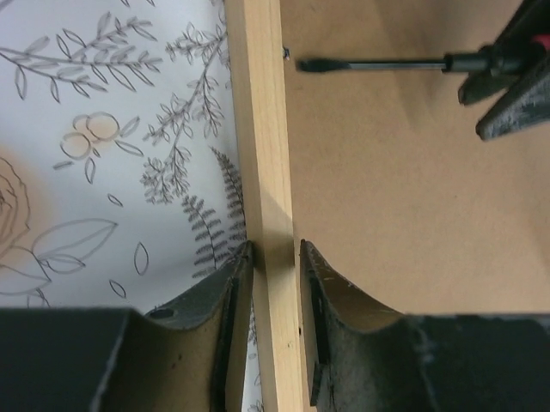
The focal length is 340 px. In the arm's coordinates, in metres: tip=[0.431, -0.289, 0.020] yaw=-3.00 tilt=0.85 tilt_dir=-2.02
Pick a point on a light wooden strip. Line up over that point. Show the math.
Light wooden strip: at (253, 19)
Spot straight below the gripper: (275, 251)
Error right in the image ~ -0.013 m
Error up in the image ~ 0.092 m
Image right, in the arm's axes = (cos(yaw), sin(yaw)) = (cos(-3.00), sin(-3.00)) = (-0.990, -0.141)
Image up, in the arm's axes = (-sin(yaw), cos(yaw)) = (0.141, -0.990)
Move = error right * image right + error up * image up = -0.013 * (-0.990, -0.141) + 0.092 * (0.141, -0.990) = (0.026, -0.089) m
Goal = tip + move = (0.431, -0.289) + (0.026, -0.089) = (0.457, -0.378) m
Distance to move = sqrt(0.026**2 + (-0.089)**2) = 0.093 m
Lined up already (within 0.02 m)? 0.093 >= 0.02, so no
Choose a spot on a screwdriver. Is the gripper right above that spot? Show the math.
Screwdriver: at (501, 59)
Spot straight below the gripper: (275, 251)
Error right in the image ~ 0.089 m
Error up in the image ~ 0.082 m
Image right, in the arm's axes = (cos(yaw), sin(yaw)) = (cos(-3.00), sin(-3.00)) = (-0.990, -0.141)
Image up, in the arm's axes = (-sin(yaw), cos(yaw)) = (0.141, -0.990)
Move = error right * image right + error up * image up = 0.089 * (-0.990, -0.141) + 0.082 * (0.141, -0.990) = (-0.077, -0.094) m
Goal = tip + move = (0.431, -0.289) + (-0.077, -0.094) = (0.354, -0.383) m
Distance to move = sqrt((-0.077)**2 + (-0.094)**2) = 0.122 m
Lined up (within 0.02 m)? 0.122 >= 0.02, so no
